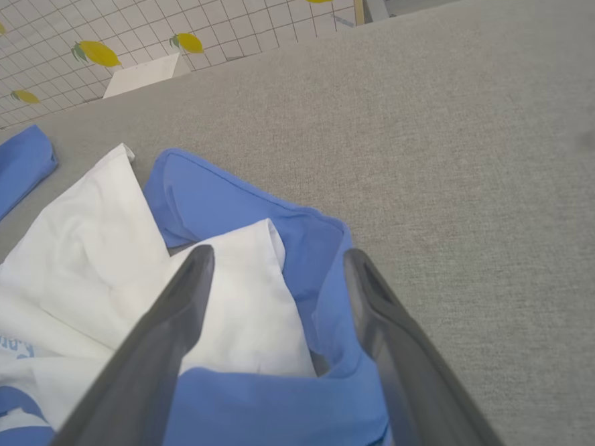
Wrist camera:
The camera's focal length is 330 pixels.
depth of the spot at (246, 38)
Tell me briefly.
The z-distance from the camera to the spot at (246, 38) is 78.3cm.
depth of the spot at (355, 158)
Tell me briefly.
The z-distance from the camera to the spot at (355, 158) is 24.5cm.
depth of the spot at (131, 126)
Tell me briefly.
The z-distance from the camera to the spot at (131, 126) is 33.9cm.
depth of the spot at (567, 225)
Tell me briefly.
The z-distance from the camera to the spot at (567, 225) is 19.3cm.
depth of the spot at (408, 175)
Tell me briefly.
The z-distance from the camera to the spot at (408, 175) is 22.8cm.
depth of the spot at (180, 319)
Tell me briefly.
The z-distance from the camera to the spot at (180, 319) is 7.9cm.
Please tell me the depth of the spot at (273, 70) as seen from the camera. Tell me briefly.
Looking through the camera, the spot at (273, 70) is about 32.8cm away.
